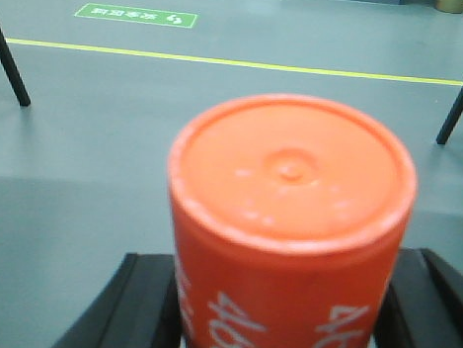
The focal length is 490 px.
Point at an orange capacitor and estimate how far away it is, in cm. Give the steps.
Location: (292, 187)
Edges: (177, 249), (397, 249)
Span in the image = 397 - 177 = 220 px
Actual span ≈ 3.8 cm
Depth = focal length · actual span / span in the image = 490 · 3.8 / 220 = 8.5 cm
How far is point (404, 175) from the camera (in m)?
0.089
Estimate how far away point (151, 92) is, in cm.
233.0
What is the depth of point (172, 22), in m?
3.163
